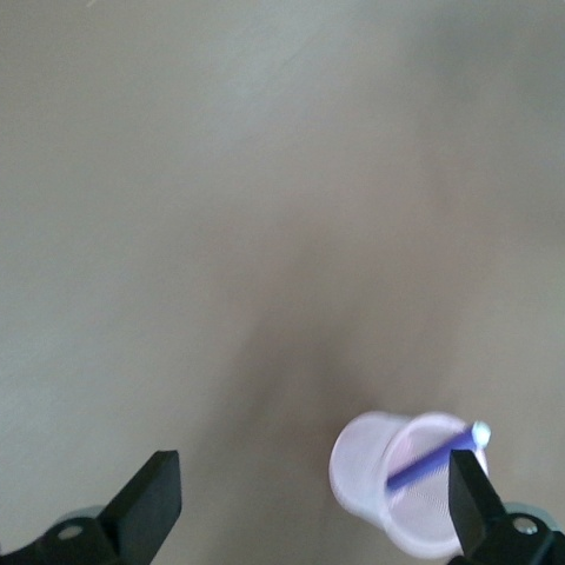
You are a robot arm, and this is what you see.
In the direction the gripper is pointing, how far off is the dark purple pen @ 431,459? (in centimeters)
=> That'd be 10.3cm.
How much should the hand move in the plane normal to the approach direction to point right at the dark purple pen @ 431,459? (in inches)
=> The gripper should go 2.5in right and 2.0in down.
